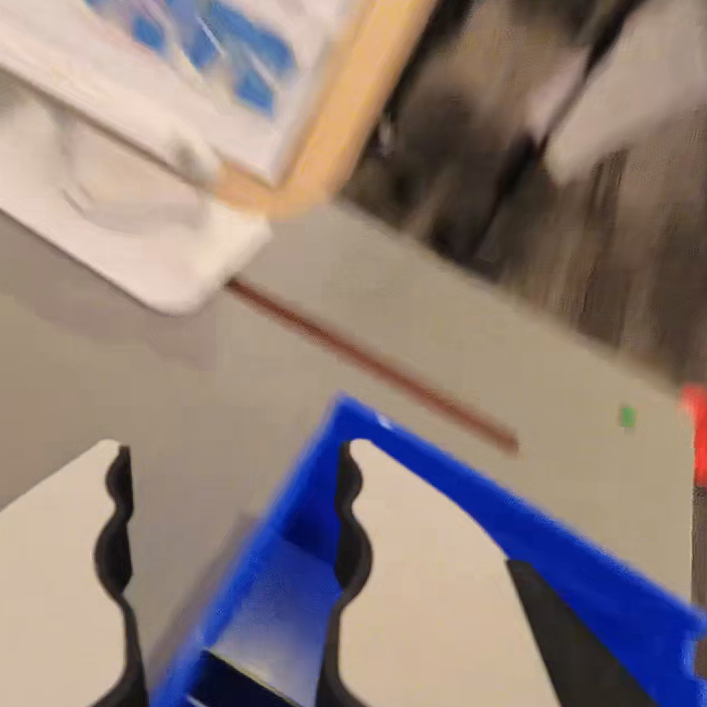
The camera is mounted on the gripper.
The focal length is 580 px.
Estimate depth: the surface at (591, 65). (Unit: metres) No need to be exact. 1.85
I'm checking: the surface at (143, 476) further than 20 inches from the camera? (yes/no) no
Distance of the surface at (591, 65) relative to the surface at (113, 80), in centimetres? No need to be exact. 175
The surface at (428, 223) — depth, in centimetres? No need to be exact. 214
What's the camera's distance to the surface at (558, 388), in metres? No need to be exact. 0.56
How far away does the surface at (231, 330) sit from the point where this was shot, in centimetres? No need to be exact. 45
